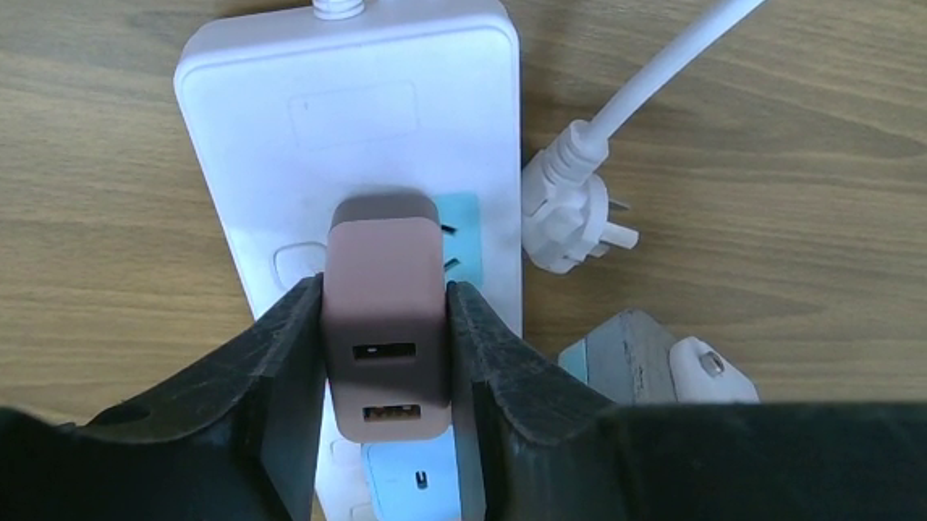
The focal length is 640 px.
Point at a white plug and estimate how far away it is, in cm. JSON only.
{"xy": [568, 228], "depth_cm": 18.4}
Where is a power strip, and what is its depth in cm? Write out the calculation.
Position in the image: (309, 112)
Edges: (195, 147), (519, 144)
Apparent size = √((519 - 195)² + (147 - 144)²) = 324 px
Actual size ≈ 7.5 cm
Distance = focal length · actual size / apparent size = 640 · 7.5 / 324 = 14.8 cm
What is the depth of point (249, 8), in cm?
16.9
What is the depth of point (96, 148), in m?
0.19
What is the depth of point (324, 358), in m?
0.13
